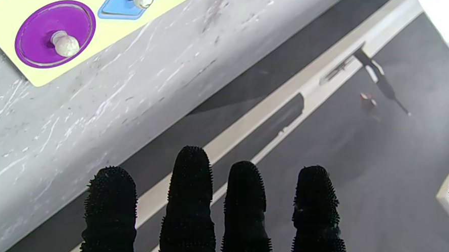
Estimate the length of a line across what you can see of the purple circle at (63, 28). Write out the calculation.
Actual size ≈ 4.9 cm
Edge pixels: (17, 56), (92, 11)
Apparent size = √((92 − 17)² + (56 − 11)²) = 87 px
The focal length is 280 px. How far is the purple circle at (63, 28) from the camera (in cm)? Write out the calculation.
Distance = focal length × actual size / apparent size = 280 × 4.9 / 87 = 15.8 cm
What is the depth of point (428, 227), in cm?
74.0
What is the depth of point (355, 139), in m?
0.717
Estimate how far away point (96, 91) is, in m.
0.251
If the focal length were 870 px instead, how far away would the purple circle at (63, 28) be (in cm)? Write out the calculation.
Distance = focal length × actual size / apparent size = 870 × 4.9 / 87 = 49.0 cm
